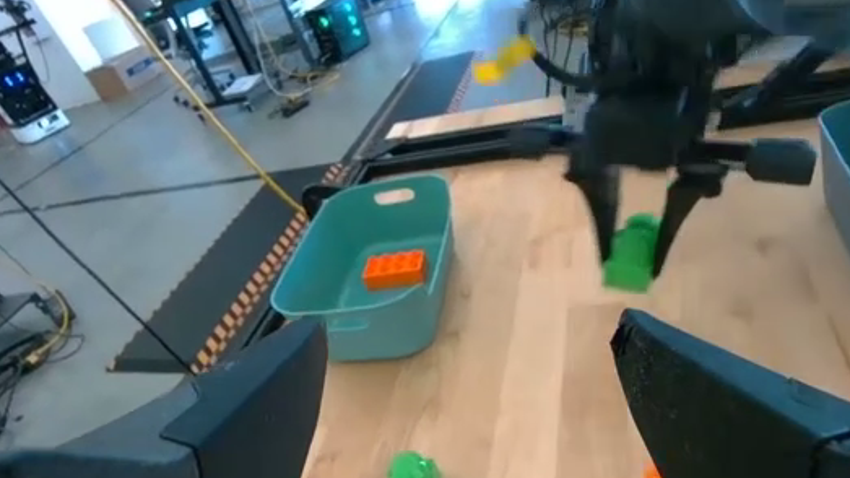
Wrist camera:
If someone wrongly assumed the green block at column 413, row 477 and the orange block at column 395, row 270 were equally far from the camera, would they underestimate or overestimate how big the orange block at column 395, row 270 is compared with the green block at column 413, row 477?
underestimate
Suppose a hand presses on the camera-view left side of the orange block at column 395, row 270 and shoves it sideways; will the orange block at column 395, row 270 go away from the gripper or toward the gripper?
toward the gripper
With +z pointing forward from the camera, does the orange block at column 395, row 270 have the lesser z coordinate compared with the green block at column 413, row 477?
no
